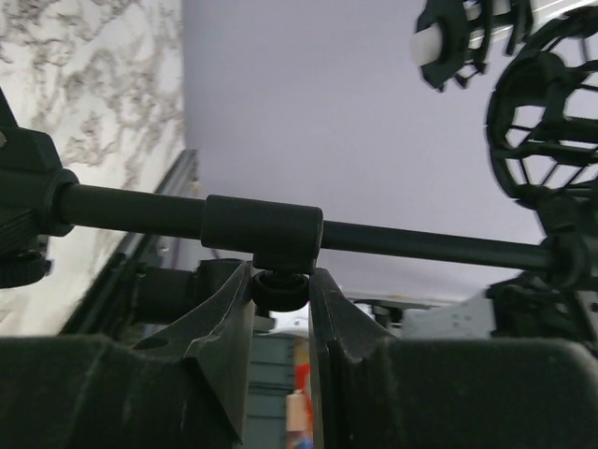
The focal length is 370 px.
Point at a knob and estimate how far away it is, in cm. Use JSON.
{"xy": [281, 289], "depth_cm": 13.0}
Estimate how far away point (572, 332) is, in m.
0.298
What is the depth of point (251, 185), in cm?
67.5
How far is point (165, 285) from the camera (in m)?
0.385
